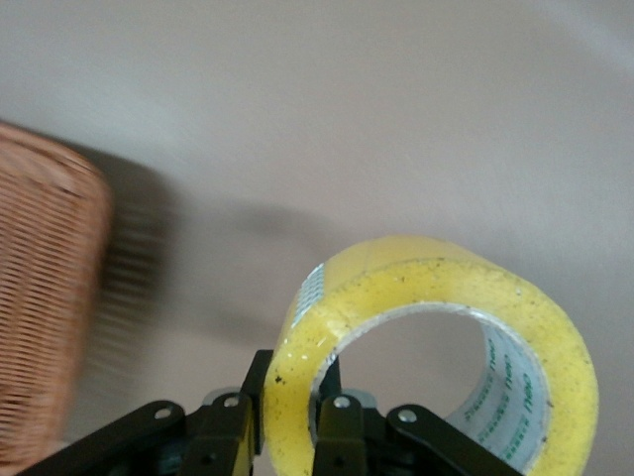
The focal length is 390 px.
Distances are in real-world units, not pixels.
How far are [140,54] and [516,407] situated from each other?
31.9 centimetres

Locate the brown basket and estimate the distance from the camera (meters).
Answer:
(45, 297), 0.298 meters

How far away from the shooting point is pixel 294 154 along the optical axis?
29.1 centimetres

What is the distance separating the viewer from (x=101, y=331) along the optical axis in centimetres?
30.5

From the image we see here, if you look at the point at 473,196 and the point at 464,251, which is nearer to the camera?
the point at 464,251

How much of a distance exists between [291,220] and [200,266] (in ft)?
0.263

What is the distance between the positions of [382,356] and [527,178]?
0.591 ft

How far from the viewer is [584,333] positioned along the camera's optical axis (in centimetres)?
31.0

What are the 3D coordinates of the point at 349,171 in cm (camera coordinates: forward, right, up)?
(29.3, 2.2, 5.4)

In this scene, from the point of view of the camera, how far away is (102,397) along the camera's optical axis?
312 mm

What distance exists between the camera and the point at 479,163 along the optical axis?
293mm

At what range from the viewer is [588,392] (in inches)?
4.70

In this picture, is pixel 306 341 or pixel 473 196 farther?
pixel 473 196

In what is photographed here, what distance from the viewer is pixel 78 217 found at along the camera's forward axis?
10.80 inches

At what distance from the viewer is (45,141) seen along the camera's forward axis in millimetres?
227

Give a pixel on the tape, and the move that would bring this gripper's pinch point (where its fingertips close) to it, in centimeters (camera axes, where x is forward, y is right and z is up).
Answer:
(426,288), offset (-4.9, 4.2, 4.9)

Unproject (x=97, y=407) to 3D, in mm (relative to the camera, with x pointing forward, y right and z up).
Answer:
(313, -183, -135)

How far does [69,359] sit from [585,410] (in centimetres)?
28.3
